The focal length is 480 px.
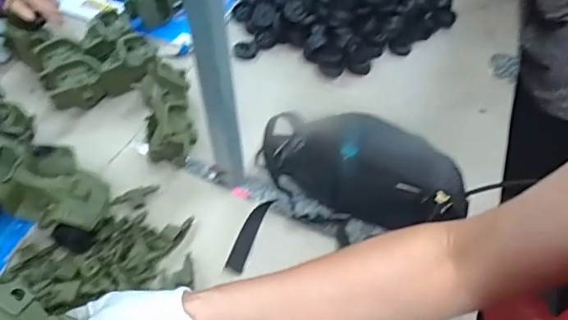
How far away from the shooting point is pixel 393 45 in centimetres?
88.1

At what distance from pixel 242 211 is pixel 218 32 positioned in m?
0.268

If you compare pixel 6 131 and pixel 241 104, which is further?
pixel 241 104

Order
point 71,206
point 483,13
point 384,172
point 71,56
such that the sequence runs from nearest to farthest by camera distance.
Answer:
point 71,206 → point 384,172 → point 71,56 → point 483,13

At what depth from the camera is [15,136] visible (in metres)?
0.682

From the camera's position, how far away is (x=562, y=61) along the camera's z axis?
931 mm

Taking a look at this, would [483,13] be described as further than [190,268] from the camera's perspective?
Yes

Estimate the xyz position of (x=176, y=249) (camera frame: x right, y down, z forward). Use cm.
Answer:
(-14.1, 11.7, 63.0)

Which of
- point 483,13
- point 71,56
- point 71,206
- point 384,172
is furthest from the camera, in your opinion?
point 483,13

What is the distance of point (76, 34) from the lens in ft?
2.903

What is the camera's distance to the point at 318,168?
2.175 feet

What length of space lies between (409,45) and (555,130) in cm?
39.5

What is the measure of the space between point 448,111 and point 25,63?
0.736 metres

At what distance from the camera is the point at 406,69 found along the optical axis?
86.0 cm

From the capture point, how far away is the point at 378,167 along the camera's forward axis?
2.069ft

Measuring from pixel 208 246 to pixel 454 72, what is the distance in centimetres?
53.5

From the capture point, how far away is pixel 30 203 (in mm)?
589

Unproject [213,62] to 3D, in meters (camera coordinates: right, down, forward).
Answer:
(-0.079, -0.108, 0.531)

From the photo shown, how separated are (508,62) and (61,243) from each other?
0.798 meters

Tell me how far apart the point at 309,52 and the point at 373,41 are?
122mm

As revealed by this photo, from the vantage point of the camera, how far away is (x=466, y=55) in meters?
0.883

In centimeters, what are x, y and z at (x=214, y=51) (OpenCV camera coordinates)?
(-7.5, -11.8, 52.0)

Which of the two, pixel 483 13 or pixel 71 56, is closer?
pixel 71 56
